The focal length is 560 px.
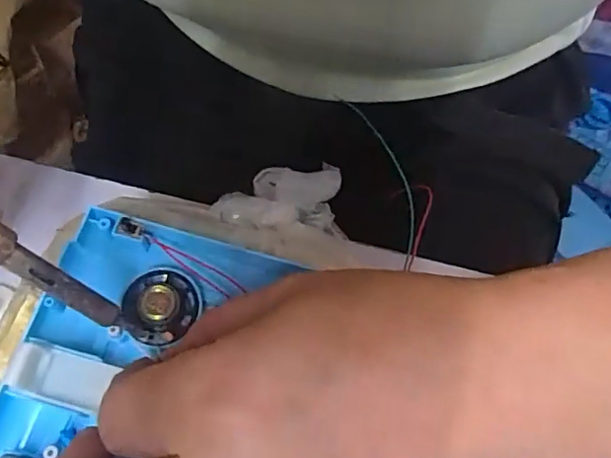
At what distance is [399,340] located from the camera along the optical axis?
0.14 meters

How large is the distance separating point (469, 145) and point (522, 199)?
53 millimetres

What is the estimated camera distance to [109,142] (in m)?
0.39

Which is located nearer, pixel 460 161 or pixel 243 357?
pixel 243 357

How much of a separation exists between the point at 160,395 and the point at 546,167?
317mm

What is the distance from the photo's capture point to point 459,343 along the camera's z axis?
0.447ft

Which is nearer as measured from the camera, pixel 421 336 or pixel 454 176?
pixel 421 336

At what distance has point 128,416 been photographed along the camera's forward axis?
0.14m

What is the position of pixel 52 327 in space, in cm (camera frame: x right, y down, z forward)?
(-9.3, 3.6, 20.1)

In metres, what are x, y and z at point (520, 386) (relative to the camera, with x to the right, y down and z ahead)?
(0.050, 0.037, 0.134)

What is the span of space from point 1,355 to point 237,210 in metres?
0.10

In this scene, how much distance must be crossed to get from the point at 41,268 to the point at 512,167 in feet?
0.95

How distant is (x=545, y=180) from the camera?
373mm

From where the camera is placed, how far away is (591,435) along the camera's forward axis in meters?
0.14

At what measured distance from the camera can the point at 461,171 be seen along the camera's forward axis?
0.35 m

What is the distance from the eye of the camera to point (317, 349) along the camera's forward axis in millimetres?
130

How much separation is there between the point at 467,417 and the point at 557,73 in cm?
32.3

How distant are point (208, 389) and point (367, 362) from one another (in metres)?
0.04

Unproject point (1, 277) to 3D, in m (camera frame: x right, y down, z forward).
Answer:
(-0.137, 0.022, 0.245)

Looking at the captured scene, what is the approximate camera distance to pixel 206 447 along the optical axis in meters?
0.12
